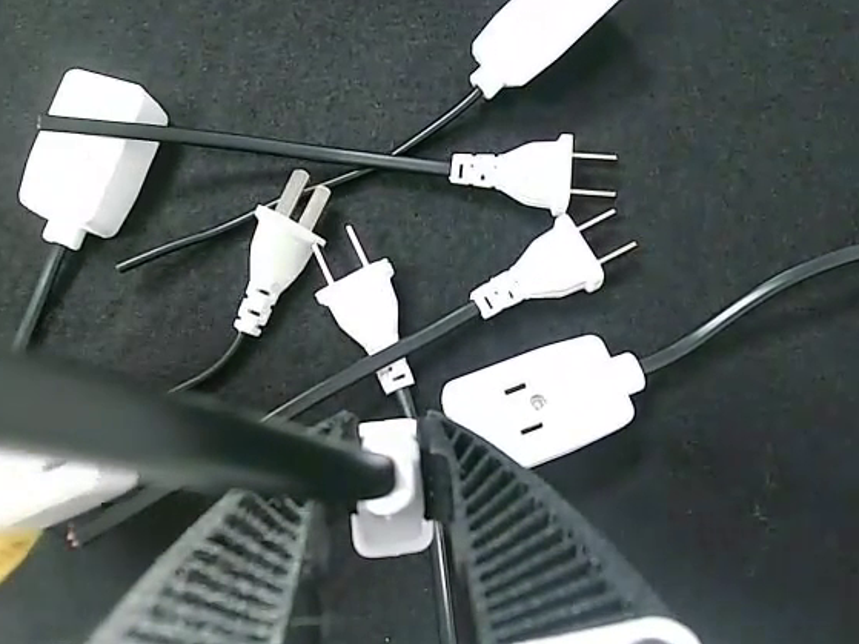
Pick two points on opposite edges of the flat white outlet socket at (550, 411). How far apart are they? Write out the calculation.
True size ~ 3.0 cm
Opposite edges: (529, 352), (565, 453)
Apparent size = sqrt((565 - 529)**2 + (453 - 352)**2) = 107 px
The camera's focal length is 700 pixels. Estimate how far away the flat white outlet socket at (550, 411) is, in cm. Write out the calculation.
Depth = focal length * true size / apparent size = 700 * 3.0 / 107 = 19.6 cm
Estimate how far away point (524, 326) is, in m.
0.219
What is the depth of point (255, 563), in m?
0.092
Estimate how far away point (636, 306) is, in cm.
21.8
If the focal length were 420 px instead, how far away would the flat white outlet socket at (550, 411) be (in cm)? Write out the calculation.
Depth = focal length * true size / apparent size = 420 * 3.0 / 107 = 11.8 cm
